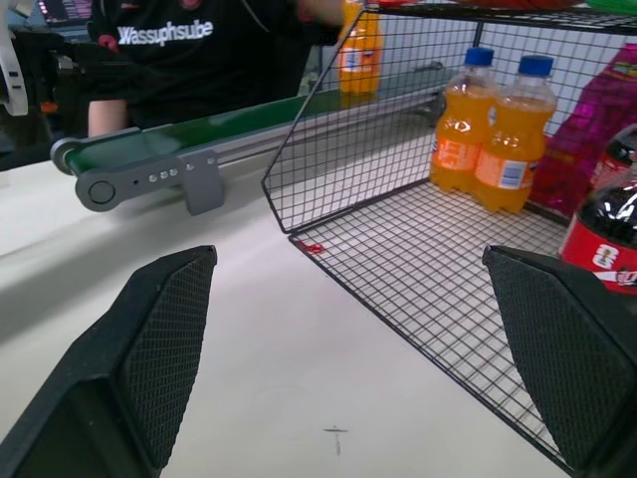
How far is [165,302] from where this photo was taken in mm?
72

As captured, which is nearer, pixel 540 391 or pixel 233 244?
pixel 540 391

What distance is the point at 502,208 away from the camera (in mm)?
439

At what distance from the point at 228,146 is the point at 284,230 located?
0.118 meters

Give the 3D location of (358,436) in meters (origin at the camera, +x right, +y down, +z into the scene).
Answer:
(0.026, 0.117, 0.231)

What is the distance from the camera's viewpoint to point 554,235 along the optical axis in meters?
0.405

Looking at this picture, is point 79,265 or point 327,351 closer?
point 327,351

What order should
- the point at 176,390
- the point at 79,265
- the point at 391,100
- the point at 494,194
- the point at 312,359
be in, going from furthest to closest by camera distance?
the point at 391,100, the point at 494,194, the point at 79,265, the point at 312,359, the point at 176,390

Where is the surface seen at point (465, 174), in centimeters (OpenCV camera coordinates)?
(17.5, -7.4, 45.5)

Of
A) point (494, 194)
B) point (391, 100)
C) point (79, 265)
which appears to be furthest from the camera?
point (391, 100)

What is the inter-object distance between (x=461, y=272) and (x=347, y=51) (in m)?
0.373

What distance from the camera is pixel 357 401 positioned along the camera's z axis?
250mm

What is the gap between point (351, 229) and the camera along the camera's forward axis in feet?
1.355

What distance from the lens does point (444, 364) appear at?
10.75 inches

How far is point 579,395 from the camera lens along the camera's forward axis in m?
0.066

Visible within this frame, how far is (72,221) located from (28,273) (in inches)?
3.49

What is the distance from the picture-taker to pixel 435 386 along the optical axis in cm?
26.0

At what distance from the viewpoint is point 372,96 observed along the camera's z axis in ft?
1.936

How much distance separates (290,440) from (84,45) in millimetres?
333

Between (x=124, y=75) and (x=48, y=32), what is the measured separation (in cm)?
6.2

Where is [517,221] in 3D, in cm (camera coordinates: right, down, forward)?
(21.9, -1.8, 42.4)

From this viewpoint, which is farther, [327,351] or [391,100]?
[391,100]

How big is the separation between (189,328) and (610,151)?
37.9 centimetres
